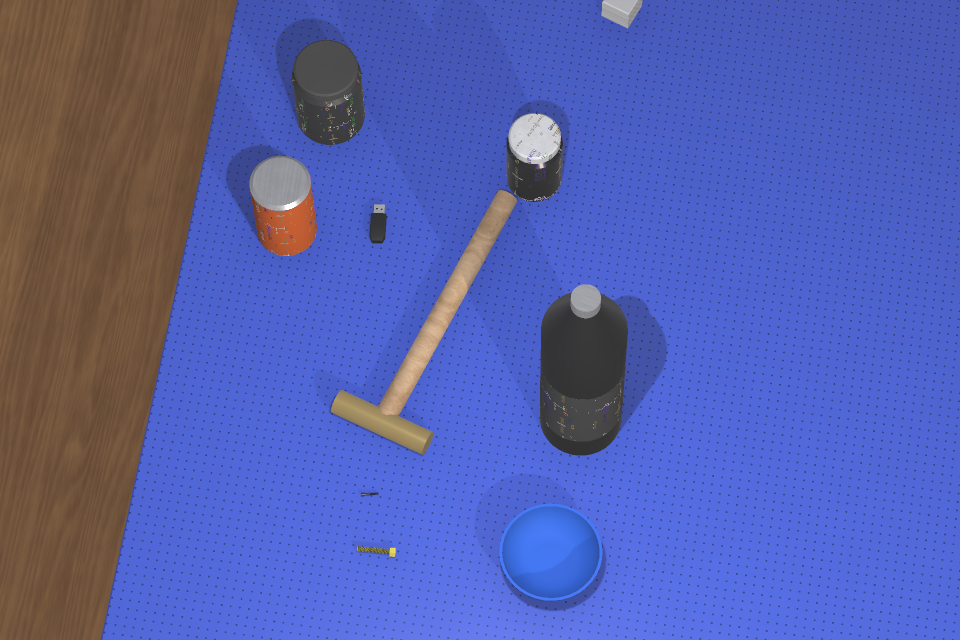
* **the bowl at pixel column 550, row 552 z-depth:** 346 cm
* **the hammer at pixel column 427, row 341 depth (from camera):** 354 cm
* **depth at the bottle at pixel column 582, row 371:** 330 cm
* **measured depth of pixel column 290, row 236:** 356 cm
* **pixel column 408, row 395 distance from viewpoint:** 352 cm
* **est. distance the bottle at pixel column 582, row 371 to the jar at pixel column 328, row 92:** 48 cm
